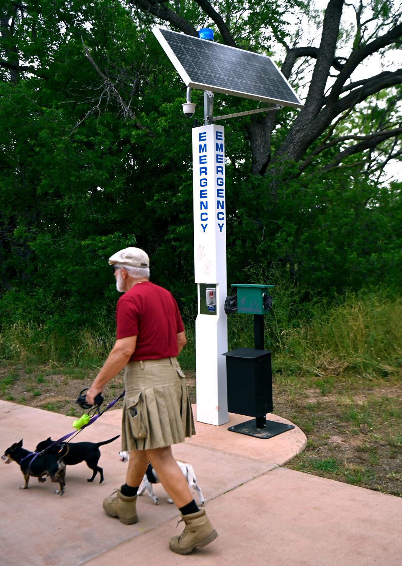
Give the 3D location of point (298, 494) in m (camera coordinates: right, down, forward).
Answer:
(0.73, 1.59, 4.23)

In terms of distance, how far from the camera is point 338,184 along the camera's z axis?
36.2 ft

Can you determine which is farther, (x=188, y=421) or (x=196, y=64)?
(x=196, y=64)

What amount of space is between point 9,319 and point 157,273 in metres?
3.34

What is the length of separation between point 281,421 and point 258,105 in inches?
296

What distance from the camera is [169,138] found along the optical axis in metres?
10.0

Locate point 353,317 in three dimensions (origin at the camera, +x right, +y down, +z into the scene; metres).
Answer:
(2.37, 0.53, 8.77)

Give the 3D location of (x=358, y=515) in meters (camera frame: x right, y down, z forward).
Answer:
(1.08, 1.60, 3.86)

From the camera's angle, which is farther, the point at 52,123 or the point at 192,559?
the point at 52,123

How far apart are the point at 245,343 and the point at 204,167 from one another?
4035 millimetres

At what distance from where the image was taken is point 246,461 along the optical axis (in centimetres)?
493

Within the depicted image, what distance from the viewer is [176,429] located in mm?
3502

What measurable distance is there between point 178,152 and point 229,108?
1457mm

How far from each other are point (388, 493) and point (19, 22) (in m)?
12.8

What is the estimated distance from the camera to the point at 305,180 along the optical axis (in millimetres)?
10789

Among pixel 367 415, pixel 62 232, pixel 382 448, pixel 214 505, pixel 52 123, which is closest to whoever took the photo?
pixel 214 505

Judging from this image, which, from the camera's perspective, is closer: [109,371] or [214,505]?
[109,371]

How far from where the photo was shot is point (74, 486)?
4551 mm

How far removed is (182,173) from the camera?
10.4 meters

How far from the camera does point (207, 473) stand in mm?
4672

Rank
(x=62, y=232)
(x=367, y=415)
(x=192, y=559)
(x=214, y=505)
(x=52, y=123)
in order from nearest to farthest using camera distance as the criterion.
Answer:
(x=192, y=559) < (x=214, y=505) < (x=367, y=415) < (x=52, y=123) < (x=62, y=232)

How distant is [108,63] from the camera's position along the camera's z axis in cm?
1132

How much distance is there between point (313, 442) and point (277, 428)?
18.7 inches
